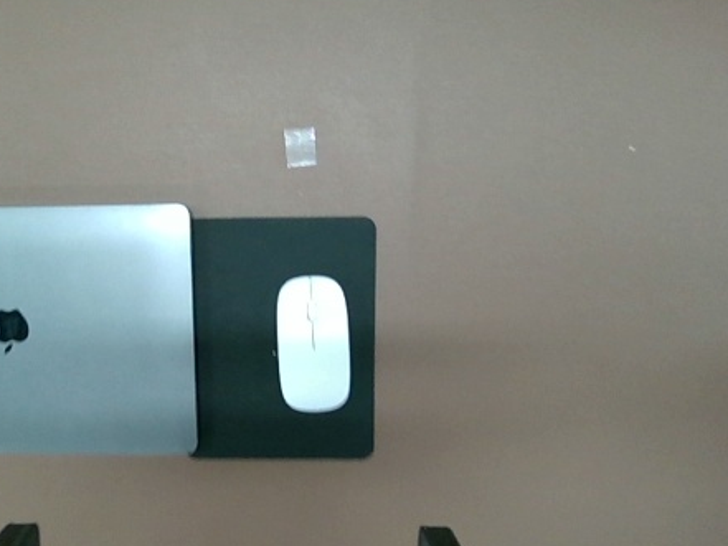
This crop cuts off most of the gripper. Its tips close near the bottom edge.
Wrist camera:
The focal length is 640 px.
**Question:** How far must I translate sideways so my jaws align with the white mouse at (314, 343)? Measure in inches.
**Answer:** 1.8in to the right.

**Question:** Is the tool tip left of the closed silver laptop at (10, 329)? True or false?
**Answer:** False

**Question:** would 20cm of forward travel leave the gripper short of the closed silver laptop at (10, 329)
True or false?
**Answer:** True

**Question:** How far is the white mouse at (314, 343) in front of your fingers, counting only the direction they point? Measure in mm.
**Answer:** About 373mm.

